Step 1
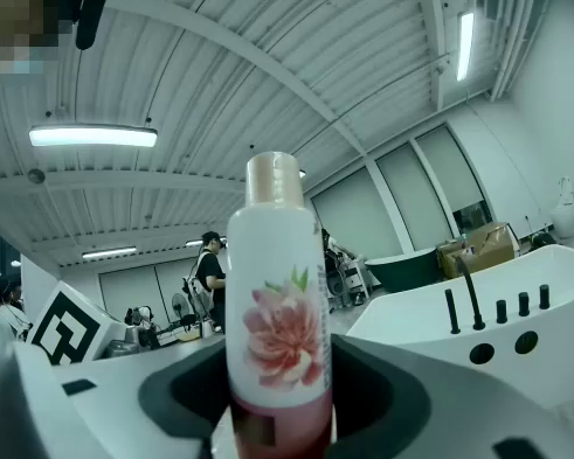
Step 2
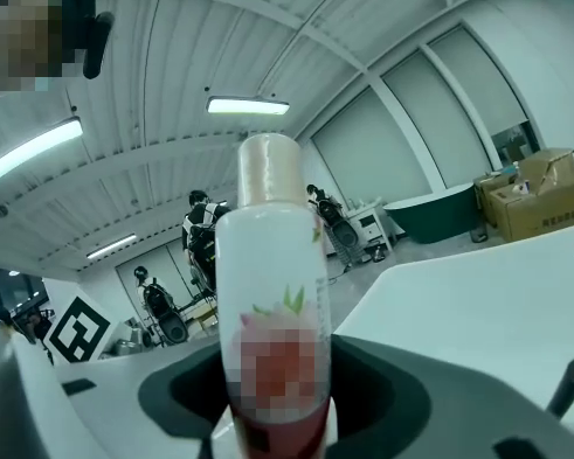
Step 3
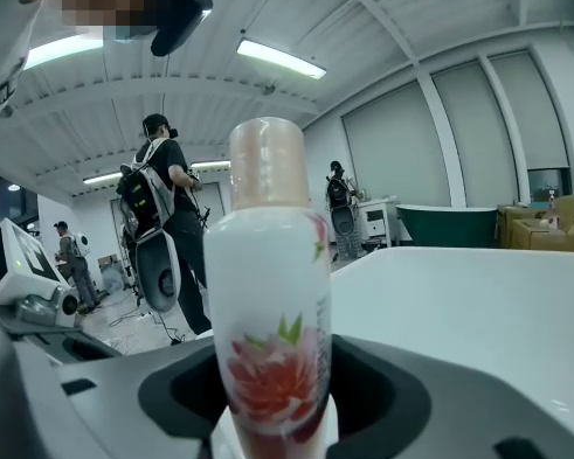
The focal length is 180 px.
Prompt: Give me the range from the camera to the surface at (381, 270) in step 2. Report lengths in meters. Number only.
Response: 2.25

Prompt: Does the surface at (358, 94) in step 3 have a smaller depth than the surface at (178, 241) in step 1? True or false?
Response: True.

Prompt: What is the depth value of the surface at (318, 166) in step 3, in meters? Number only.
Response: 4.05

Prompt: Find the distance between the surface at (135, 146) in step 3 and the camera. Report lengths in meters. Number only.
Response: 2.87

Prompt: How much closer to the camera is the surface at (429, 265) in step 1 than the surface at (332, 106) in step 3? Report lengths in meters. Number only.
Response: 0.59

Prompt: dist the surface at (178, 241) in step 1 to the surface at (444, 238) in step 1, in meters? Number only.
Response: 6.59

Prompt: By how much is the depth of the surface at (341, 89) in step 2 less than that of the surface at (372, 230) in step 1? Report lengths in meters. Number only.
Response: 1.19

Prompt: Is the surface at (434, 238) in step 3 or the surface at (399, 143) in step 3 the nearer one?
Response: surface at (434, 238) in step 3

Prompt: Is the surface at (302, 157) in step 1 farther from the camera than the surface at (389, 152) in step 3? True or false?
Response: True.

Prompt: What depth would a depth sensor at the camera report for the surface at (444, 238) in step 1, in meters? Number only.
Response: 2.85

